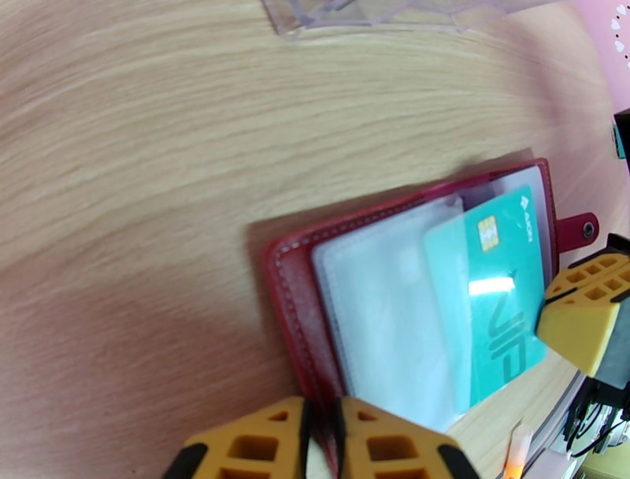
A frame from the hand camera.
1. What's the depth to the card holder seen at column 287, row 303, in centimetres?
8.4 centimetres
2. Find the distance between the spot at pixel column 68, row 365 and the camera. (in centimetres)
6.3 centimetres
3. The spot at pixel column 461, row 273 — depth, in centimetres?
10.3 centimetres
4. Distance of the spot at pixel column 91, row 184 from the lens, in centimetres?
6.5 centimetres
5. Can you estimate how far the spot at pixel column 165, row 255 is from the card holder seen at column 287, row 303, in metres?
0.033 metres
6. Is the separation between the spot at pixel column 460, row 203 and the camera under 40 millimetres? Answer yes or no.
no
